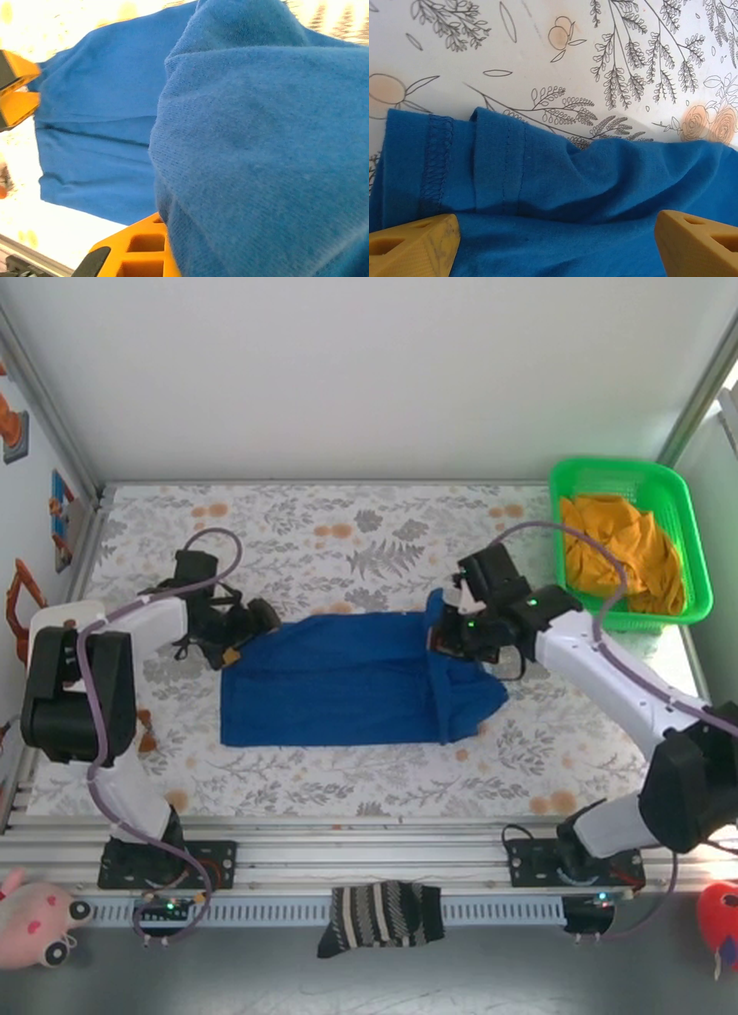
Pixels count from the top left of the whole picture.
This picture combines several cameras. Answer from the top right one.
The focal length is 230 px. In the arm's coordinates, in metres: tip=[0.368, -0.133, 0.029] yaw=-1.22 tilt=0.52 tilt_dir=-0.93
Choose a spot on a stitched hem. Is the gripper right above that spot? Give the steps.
Stitched hem: at (436, 155)
Going straight down, the gripper lands at: (546, 212)
Offset right in the picture ≈ -0.039 m
Offset up in the picture ≈ 0.033 m
Picture right, in the arm's axes = (cos(yaw), sin(yaw)) = (cos(-1.22), sin(-1.22)) = (0.344, -0.939)
Picture up, in the arm's axes = (-sin(yaw), cos(yaw)) = (0.939, 0.344)
Move = offset right × picture right + offset up × picture up = -0.039 × (0.344, -0.939) + 0.033 × (0.939, 0.344) = (0.018, 0.048) m
New position = tip + move = (0.368, -0.133) + (0.018, 0.048) = (0.386, -0.085) m
Length of the move = √(0.018² + 0.048²) = 0.051 m
Lined up (within 0.02 m)? 0.051 ≥ 0.02, so no
